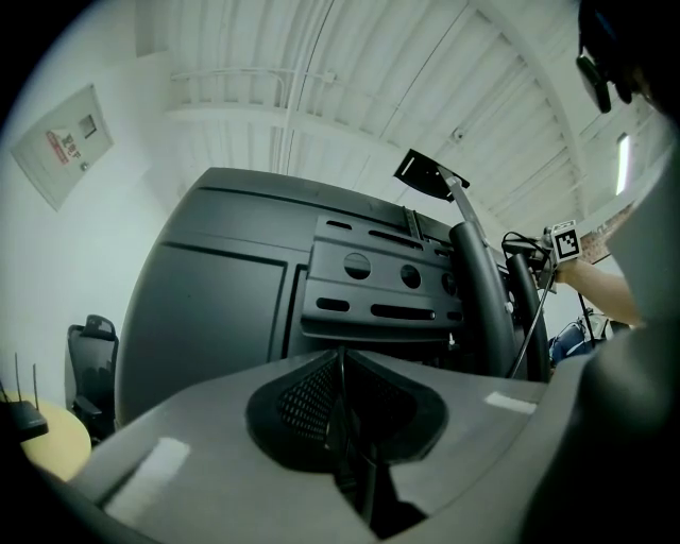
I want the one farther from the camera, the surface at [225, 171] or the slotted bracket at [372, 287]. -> the surface at [225, 171]
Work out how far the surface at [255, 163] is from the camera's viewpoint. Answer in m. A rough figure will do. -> 1.44 metres
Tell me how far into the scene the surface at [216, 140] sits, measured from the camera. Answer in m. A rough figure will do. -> 1.14 metres
